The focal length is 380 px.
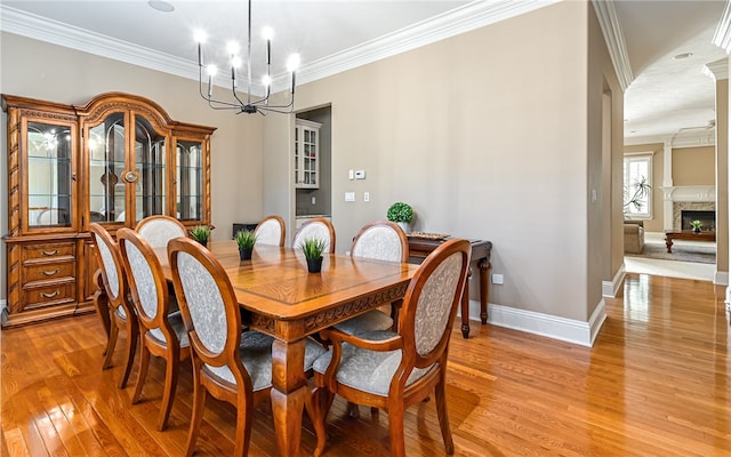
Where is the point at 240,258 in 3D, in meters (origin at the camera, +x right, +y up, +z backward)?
(-0.81, -0.20, -2.45)

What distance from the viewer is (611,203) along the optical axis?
4312 mm

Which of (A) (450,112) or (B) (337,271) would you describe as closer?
(B) (337,271)

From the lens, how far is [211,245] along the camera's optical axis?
312 centimetres

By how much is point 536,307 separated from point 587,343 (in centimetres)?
43

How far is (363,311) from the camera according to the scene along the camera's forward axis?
162 cm

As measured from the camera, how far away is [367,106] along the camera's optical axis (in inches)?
162

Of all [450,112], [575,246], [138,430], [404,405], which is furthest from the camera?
[450,112]

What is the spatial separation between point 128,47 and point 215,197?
1815mm

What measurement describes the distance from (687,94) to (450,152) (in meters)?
5.26

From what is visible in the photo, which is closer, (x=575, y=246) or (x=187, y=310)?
(x=187, y=310)

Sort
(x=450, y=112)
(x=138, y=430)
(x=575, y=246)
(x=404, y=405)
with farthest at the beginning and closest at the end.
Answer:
(x=450, y=112) > (x=575, y=246) > (x=138, y=430) > (x=404, y=405)

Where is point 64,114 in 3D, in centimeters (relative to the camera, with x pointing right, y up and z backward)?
(-269, 102, -340)

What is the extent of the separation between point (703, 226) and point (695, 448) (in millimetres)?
10917

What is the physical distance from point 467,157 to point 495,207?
51cm

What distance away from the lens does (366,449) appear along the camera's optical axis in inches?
65.2

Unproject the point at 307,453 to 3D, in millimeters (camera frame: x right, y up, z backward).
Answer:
(-248, -967, -1639)

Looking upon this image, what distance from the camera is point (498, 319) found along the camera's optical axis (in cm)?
328

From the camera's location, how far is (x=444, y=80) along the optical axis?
3506mm

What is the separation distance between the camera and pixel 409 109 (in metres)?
3.75

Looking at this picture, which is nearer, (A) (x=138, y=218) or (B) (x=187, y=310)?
(B) (x=187, y=310)

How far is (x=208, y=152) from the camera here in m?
4.47

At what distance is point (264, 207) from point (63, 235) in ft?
7.82
